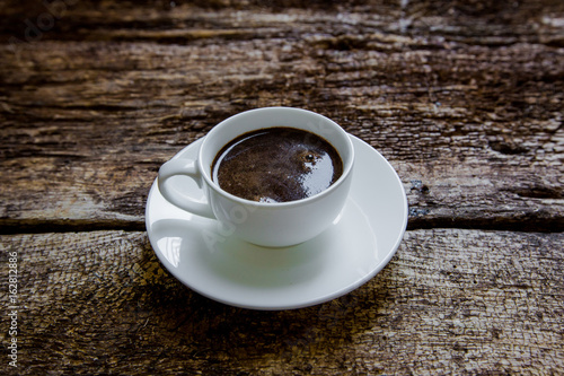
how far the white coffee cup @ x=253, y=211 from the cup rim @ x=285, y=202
Roughly 1.7 cm in a straight line.
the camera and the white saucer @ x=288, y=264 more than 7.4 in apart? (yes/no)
yes
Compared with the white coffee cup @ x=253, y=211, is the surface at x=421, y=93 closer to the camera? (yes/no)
no
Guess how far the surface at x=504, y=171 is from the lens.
Somewhere near 42.1 cm.
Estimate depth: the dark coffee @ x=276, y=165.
The dark coffee @ x=276, y=165 sits about 36.2 cm away.
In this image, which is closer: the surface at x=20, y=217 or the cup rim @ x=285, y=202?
The cup rim @ x=285, y=202, by the look of it.
